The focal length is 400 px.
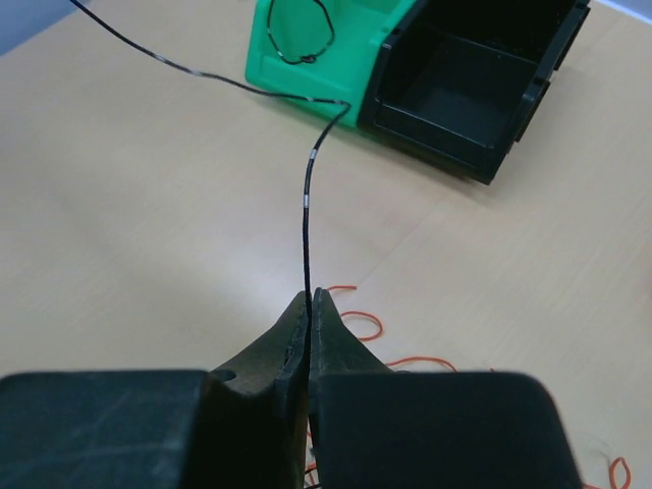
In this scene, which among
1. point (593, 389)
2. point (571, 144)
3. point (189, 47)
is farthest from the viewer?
point (189, 47)

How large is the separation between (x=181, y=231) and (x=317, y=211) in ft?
0.38

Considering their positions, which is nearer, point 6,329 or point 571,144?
point 6,329

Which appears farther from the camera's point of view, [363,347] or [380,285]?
[380,285]

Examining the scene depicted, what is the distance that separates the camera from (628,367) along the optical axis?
265 mm

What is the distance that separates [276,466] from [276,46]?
14.95 inches

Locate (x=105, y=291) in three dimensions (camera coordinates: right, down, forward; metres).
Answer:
(-0.180, 0.036, 0.323)

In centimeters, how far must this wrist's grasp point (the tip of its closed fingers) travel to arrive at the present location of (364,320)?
15.3

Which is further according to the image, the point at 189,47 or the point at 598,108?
the point at 189,47

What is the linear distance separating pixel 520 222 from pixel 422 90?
158mm

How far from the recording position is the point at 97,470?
0.096 feet

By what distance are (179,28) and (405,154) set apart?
312 mm

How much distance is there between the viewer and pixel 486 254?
309 millimetres

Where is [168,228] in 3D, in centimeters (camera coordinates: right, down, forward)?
(-13.6, -1.6, 34.4)

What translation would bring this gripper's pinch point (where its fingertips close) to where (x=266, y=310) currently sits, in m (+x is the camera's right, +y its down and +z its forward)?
(-0.041, 0.028, 0.156)

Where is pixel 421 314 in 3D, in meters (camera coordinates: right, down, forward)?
(0.068, 0.049, 0.293)

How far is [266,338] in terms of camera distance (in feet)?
0.32

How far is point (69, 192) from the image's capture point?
1.218ft

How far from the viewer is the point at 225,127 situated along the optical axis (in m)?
0.39

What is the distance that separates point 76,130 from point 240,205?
0.20 metres

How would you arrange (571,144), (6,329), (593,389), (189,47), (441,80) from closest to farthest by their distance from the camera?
(593,389) < (6,329) < (571,144) < (441,80) < (189,47)

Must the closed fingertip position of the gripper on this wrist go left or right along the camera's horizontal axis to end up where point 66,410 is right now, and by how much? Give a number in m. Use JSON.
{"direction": "left", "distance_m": 0.016}

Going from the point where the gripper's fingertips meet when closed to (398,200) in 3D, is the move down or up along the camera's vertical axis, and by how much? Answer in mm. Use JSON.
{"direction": "up", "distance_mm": 59}

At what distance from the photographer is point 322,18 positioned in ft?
1.35

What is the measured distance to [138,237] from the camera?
0.34 m

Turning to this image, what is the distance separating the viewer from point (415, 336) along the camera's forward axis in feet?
0.94

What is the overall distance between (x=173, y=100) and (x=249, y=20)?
13.4 centimetres
